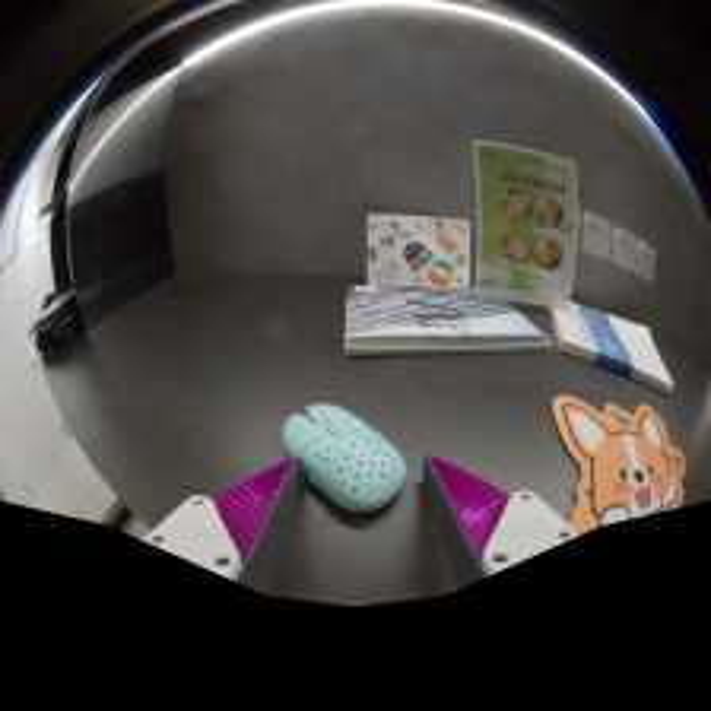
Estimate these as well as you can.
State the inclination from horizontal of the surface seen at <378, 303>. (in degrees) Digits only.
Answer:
2
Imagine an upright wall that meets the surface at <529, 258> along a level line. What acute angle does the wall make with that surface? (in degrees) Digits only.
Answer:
1
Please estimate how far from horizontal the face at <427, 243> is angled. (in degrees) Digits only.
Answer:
74
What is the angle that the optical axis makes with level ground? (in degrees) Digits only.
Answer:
32
